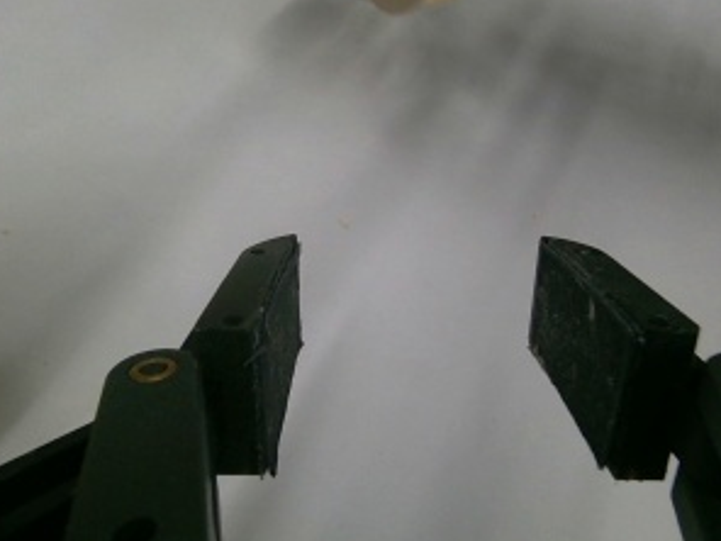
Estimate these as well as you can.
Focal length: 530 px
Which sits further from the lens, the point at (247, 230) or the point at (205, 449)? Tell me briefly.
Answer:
the point at (247, 230)
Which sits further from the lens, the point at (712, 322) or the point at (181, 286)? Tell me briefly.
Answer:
the point at (712, 322)
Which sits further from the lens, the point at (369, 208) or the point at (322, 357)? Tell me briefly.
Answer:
the point at (369, 208)
